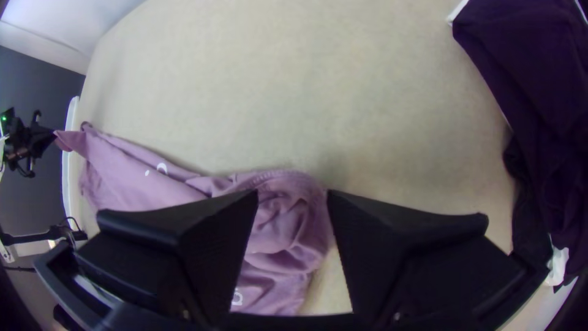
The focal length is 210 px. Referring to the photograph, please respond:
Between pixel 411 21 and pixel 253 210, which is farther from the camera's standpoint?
pixel 411 21

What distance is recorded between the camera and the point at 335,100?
151mm

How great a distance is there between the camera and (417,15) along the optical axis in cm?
13.5

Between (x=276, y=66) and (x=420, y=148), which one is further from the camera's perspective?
(x=276, y=66)

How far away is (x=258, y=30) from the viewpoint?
18.3cm

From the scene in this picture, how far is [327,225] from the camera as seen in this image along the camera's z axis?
5.09 inches

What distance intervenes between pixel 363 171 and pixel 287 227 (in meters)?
0.063

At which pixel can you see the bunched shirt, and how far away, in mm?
(288, 229), 124 mm

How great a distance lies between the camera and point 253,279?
0.129 metres

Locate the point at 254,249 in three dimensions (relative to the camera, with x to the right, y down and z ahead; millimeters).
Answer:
(-27, 72, 125)

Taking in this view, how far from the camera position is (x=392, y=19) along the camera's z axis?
142mm

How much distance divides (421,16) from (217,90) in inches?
7.89

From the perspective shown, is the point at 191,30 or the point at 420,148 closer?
the point at 420,148

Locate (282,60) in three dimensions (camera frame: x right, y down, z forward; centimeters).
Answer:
(-1.1, -6.7, 17.0)

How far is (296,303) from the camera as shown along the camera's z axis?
4.82 inches

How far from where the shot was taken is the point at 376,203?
71 millimetres

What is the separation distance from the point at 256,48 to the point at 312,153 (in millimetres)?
110

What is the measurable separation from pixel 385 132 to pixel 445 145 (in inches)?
1.86
